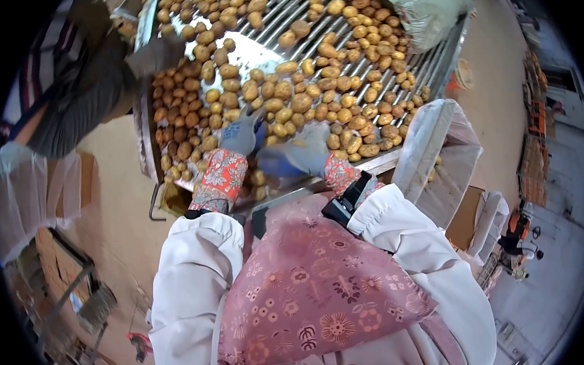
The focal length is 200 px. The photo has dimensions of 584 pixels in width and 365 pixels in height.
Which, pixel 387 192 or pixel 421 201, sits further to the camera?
pixel 421 201

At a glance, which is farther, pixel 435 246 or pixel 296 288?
pixel 435 246

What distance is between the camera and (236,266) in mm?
311

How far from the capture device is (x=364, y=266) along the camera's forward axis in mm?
204

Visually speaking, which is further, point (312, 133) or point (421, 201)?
point (421, 201)

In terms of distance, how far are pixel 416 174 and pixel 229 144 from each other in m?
0.547

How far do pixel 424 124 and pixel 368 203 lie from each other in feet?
1.424

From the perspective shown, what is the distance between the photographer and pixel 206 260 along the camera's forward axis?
0.246 m

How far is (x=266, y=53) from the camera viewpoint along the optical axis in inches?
18.08

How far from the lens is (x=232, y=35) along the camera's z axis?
42.7cm

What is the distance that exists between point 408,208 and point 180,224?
1.232 feet

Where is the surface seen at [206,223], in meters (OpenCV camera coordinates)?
(-0.136, 0.064, 0.292)

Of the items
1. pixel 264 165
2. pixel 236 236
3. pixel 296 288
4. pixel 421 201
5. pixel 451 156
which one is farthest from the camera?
pixel 421 201

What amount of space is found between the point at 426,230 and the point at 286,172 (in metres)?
0.278

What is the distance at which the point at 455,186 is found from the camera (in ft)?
2.058

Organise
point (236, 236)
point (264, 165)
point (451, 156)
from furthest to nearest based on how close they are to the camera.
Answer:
point (451, 156)
point (264, 165)
point (236, 236)

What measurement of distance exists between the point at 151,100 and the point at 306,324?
0.563m

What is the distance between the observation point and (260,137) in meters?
0.430

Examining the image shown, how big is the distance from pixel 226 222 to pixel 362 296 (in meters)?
0.237

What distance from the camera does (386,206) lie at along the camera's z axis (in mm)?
309

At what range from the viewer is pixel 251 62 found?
457mm

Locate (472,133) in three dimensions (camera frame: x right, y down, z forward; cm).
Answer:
(70.3, -20.7, 52.8)

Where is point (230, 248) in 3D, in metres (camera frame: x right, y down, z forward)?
(-0.102, 0.108, 0.305)
